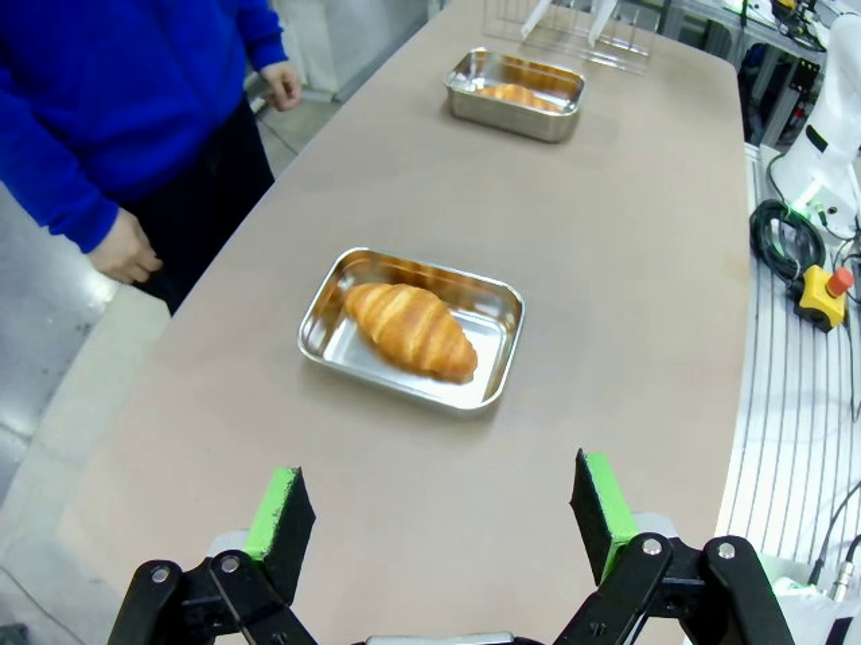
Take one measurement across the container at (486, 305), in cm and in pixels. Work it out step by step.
True size ≈ 12.3 cm
Opposite edges: (390, 390), (432, 265)
Size in pixels = √((432 − 390)² + (390 − 265)²) = 132 px
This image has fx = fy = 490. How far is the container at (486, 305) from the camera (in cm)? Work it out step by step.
Depth = focal length × true size / size in pixels = 490 × 12.3 / 132 = 45.7 cm
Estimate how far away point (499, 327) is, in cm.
47.9
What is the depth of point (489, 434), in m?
0.43
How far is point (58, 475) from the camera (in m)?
1.26
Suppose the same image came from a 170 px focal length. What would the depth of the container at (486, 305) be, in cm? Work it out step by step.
Depth = focal length × true size / size in pixels = 170 × 12.3 / 132 = 15.8 cm
